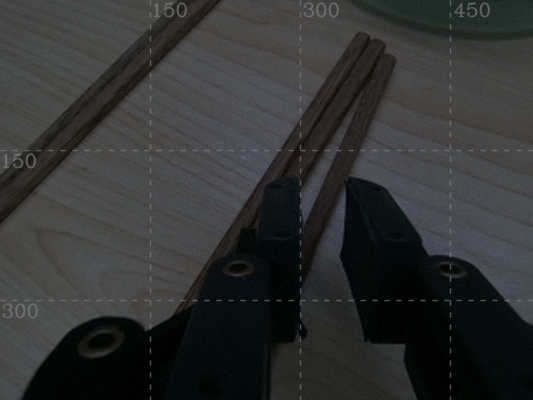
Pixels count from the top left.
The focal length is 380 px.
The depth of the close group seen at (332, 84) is 15 centimeters.
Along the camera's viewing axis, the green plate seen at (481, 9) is 16 centimeters out.
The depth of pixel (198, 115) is 16 centimeters.
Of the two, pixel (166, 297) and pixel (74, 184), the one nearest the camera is pixel (166, 297).
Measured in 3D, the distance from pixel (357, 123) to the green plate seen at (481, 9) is 9 centimeters.
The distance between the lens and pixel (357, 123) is 14 centimeters.
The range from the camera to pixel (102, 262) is 13 centimeters.
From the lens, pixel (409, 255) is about 7 centimeters away.
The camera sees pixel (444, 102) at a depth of 15 centimeters.
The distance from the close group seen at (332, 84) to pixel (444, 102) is 5 centimeters.
